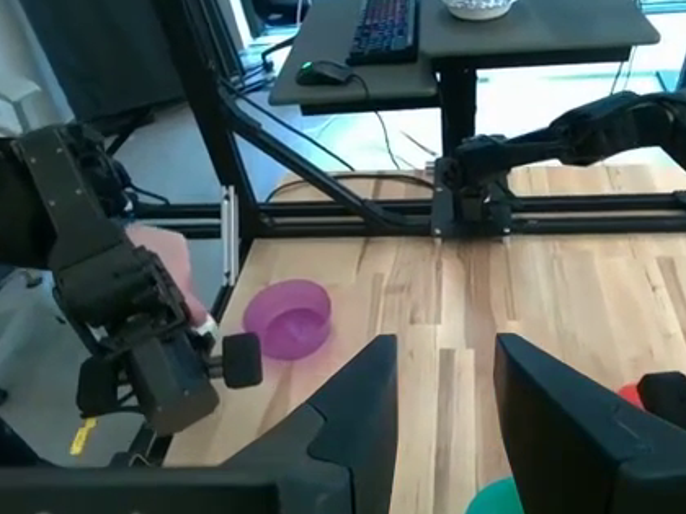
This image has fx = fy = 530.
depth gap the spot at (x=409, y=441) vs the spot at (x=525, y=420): 52.0 cm
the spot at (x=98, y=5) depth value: 297.5 cm
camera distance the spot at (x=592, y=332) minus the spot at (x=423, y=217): -20.4 cm
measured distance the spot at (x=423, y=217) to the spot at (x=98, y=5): 284.3 cm
